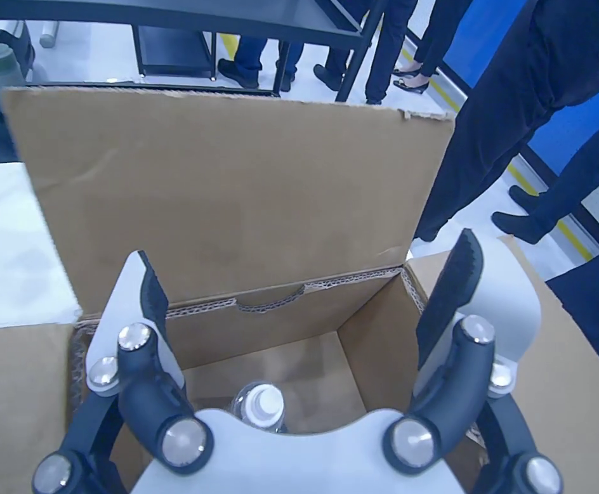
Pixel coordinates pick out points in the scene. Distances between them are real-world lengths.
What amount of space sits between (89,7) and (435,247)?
4.432 ft

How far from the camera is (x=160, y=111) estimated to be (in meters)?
0.11

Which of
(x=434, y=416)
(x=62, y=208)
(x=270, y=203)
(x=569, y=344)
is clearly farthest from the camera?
(x=569, y=344)

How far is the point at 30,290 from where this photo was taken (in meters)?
0.32

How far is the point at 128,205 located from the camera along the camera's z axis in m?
0.13

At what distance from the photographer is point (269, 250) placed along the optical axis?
0.602 ft

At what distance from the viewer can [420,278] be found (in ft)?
0.77

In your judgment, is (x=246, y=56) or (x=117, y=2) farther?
(x=246, y=56)

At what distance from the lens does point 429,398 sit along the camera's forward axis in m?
0.06

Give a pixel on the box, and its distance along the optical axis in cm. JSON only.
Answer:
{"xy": [220, 190], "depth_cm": 14.5}

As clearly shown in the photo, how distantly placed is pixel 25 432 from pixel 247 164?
15.2cm

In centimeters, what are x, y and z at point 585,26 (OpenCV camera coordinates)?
(63.2, -48.0, 54.7)

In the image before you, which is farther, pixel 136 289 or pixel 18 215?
pixel 18 215

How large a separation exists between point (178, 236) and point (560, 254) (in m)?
2.02

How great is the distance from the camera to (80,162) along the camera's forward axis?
4.55 inches

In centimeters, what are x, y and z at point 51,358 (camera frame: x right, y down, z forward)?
(-12.1, 5.5, 15.3)

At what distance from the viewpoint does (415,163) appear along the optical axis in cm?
18.0

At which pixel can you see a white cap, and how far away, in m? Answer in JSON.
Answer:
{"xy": [258, 406], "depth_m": 0.173}

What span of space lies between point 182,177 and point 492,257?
12.2 centimetres
